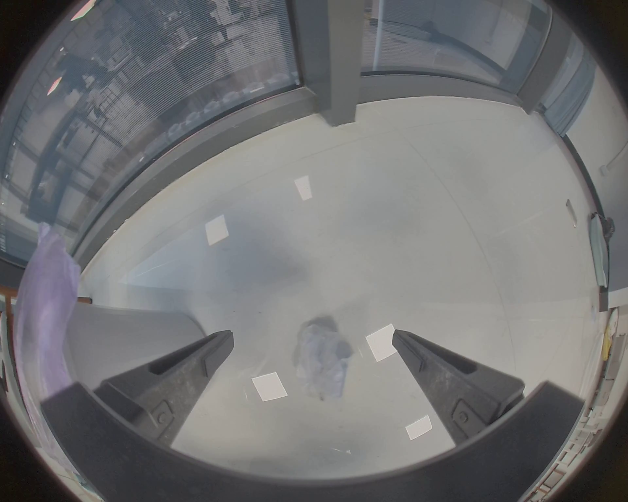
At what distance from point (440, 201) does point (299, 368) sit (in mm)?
402

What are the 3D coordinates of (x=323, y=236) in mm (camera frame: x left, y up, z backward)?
(-17, 27, -282)

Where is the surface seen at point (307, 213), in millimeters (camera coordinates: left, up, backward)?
(10, 68, -292)

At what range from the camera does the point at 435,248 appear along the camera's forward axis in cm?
26.1

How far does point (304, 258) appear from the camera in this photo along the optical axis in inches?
10.86

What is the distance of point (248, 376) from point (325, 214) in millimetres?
312

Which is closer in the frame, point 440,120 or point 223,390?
point 223,390

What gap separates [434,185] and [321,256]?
27.5cm

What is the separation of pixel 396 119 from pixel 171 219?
60.6 cm

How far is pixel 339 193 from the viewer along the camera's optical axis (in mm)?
296

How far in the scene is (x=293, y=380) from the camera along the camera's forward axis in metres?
0.235

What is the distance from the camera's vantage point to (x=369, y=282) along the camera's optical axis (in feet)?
0.852

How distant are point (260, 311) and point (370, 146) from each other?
38.7cm

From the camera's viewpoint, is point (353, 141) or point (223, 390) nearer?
point (223, 390)

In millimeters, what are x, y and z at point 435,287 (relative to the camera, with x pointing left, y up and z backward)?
(-212, -61, -250)

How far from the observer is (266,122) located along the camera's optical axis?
1.122ft

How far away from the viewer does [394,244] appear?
26.8 centimetres

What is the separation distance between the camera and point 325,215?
0.290 meters

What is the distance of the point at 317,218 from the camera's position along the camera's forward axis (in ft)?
0.950

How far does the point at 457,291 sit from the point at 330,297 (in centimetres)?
23.6
